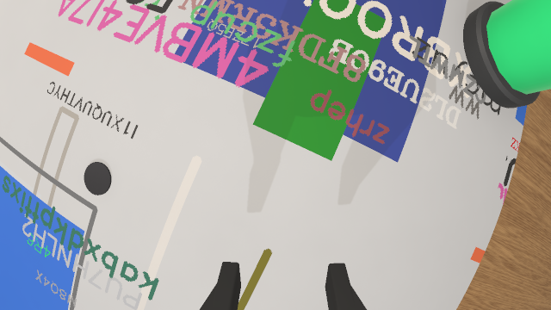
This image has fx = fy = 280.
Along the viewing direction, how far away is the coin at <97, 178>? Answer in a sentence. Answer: Seen from the camera, the coin at <97, 178> lies at a depth of 15.9 centimetres.
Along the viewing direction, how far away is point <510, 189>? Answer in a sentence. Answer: Seen from the camera, point <510, 189> lies at a depth of 94.5 centimetres.
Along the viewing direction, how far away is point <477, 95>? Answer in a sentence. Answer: Seen from the camera, point <477, 95> lies at a depth of 17.6 centimetres.
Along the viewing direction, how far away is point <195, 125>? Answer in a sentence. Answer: Seen from the camera, point <195, 125> lies at a depth of 16.5 centimetres.
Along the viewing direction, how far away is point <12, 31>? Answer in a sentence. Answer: Seen from the camera, point <12, 31> lies at a depth of 15.6 centimetres.
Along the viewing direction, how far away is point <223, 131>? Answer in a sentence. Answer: Seen from the camera, point <223, 131> lies at a depth of 16.6 centimetres.
